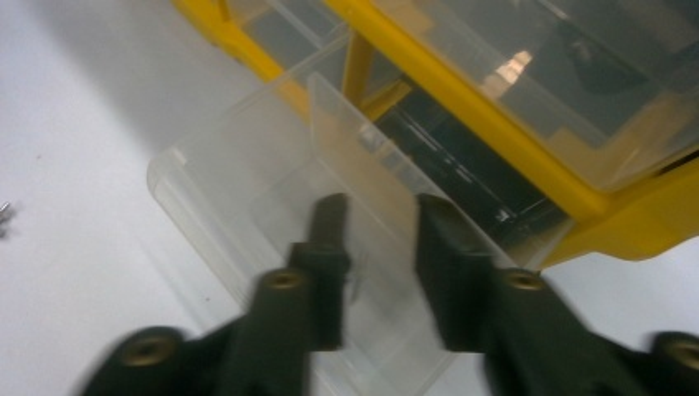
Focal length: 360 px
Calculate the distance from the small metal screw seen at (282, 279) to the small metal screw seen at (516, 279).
~5.4 centimeters
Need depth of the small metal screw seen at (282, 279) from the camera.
~8.5 centimeters
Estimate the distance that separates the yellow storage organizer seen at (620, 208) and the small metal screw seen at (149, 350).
~12.8 centimeters
